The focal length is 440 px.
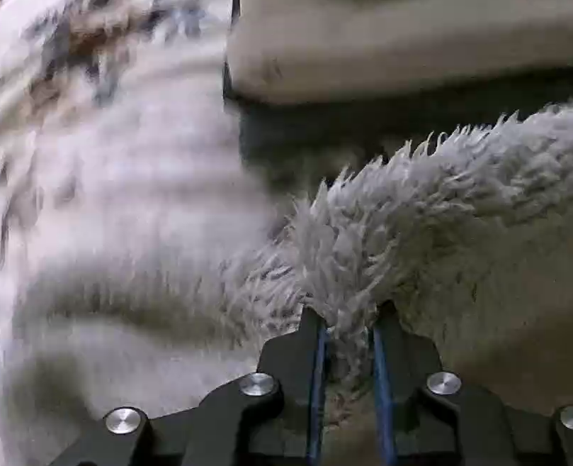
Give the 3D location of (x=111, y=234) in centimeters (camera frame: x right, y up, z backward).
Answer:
(-13.1, -0.4, -30.7)

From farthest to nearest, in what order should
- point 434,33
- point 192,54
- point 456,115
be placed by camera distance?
point 192,54, point 456,115, point 434,33

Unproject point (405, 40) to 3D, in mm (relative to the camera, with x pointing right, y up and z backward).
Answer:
(64, 106, -216)

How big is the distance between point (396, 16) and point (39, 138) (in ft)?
1.09

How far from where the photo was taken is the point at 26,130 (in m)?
0.36

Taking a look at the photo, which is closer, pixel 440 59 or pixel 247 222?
pixel 440 59

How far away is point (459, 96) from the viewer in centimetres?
26.6

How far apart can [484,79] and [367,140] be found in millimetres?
93

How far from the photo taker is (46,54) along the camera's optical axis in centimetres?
39.7

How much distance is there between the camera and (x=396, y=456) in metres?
0.06

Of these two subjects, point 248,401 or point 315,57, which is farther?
point 315,57

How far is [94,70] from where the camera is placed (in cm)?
37.4

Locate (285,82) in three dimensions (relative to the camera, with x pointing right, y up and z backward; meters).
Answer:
(-0.002, 0.087, -0.242)

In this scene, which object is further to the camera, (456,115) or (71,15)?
(71,15)

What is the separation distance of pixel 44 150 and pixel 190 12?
19.4 cm

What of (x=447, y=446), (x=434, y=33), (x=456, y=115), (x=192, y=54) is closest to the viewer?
(x=447, y=446)

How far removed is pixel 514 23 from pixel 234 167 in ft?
0.70

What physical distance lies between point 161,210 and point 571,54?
303 mm

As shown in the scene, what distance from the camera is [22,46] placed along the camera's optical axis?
0.41m

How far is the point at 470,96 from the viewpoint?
265 mm

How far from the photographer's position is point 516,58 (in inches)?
8.80

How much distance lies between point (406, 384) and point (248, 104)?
0.834 feet

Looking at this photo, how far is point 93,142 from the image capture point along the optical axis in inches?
13.46
